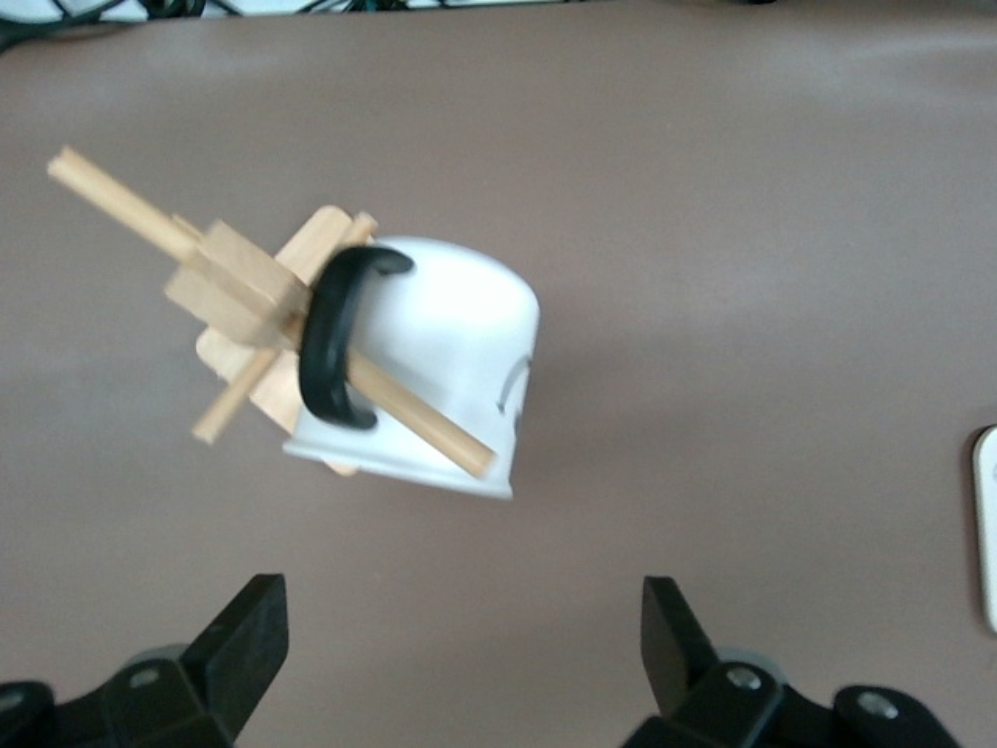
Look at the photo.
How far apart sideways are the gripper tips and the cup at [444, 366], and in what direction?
0.011 m left
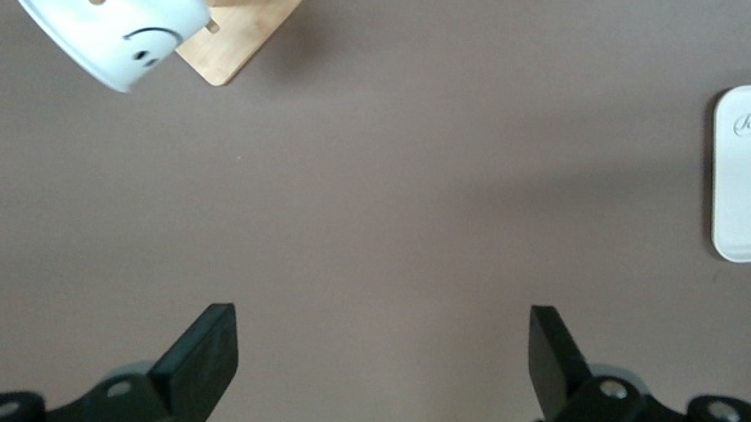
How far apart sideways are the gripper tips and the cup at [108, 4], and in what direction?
0.180 m left
